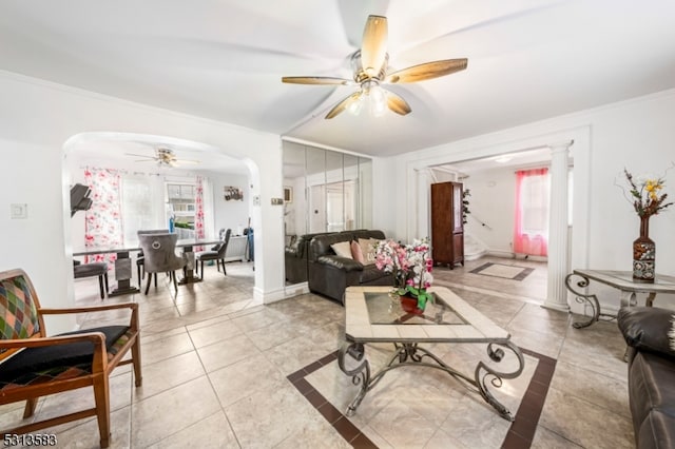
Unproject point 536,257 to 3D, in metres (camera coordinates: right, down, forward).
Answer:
(4.89, 0.82, 5.84)

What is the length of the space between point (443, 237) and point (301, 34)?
15.4ft

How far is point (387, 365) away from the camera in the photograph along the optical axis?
68.4 inches

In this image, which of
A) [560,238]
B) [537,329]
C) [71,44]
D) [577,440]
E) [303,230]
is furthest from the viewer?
[303,230]

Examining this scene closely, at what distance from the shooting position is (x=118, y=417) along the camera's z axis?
145 centimetres

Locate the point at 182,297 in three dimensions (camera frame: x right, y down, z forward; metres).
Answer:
(-2.33, 1.11, 3.58)

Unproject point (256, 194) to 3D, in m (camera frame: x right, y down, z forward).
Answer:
(-1.15, -0.43, 3.37)

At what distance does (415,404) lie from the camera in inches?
60.4

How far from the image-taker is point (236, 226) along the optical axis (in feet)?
21.9

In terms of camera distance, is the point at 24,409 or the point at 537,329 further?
the point at 537,329

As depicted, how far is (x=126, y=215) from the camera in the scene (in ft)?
17.0

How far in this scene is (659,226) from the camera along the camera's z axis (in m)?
2.45

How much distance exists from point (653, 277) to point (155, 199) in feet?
26.0

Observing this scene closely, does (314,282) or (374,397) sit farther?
(314,282)

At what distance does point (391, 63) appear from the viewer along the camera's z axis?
1843 millimetres

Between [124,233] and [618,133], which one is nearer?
[618,133]

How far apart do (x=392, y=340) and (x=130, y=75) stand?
2.82 metres

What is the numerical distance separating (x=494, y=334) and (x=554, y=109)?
2844 mm

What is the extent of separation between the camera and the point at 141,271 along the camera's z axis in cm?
484

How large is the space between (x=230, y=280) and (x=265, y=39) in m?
4.06

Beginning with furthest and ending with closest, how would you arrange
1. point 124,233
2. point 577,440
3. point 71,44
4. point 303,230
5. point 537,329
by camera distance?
point 124,233, point 303,230, point 537,329, point 71,44, point 577,440

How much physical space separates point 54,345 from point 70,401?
70 centimetres

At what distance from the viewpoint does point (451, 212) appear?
16.6 feet
